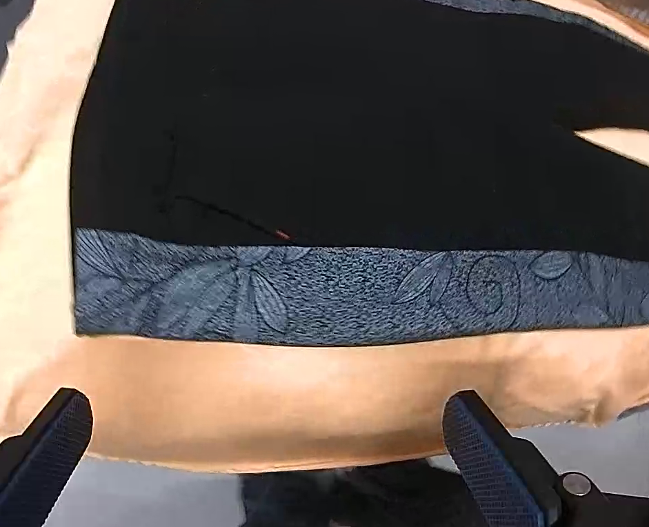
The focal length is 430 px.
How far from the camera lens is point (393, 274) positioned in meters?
0.274

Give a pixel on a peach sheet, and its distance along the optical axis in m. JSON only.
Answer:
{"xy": [262, 392], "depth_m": 0.269}

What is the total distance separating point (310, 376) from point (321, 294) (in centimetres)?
5.6

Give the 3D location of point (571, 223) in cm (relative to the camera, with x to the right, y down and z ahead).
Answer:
(20.8, -3.3, 31.1)

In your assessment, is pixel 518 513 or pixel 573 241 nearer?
pixel 518 513

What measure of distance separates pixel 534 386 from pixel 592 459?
0.874 meters

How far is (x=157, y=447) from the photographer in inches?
10.75

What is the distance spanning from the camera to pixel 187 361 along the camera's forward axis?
0.255 metres

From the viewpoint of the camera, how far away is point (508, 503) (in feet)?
0.241

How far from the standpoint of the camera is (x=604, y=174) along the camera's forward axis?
326mm

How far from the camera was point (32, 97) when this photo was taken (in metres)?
0.237

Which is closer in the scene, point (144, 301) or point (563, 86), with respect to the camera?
point (144, 301)

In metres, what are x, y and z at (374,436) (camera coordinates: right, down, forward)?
(0.041, 0.131, 0.305)

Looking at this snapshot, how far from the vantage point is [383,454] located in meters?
0.319

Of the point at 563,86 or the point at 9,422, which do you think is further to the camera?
the point at 563,86

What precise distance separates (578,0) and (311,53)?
40.9 centimetres

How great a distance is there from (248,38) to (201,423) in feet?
0.919

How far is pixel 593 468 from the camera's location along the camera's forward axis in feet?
2.878
